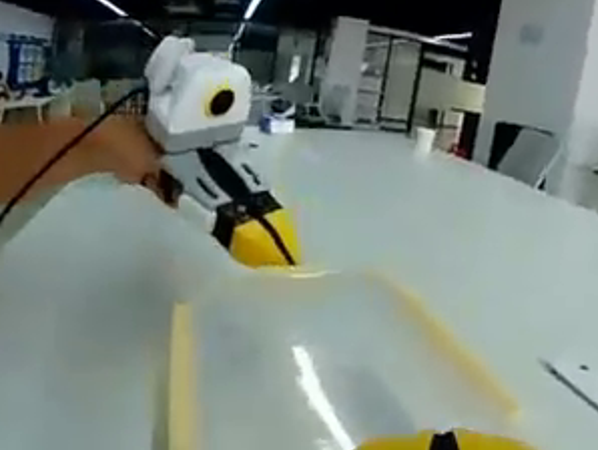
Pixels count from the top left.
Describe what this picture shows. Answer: A hand-held gripper device with yellow tips and a white camera-like unit on top is over a white table, near a clear sheet or tray with yellowish edges, in an office-like room.
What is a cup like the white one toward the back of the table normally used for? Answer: Holding drinks
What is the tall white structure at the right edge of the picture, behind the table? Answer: A pillar or wall section
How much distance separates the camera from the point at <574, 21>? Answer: Around 89.3 inches.
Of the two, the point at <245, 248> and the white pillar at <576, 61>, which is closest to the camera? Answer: The point at <245, 248>.
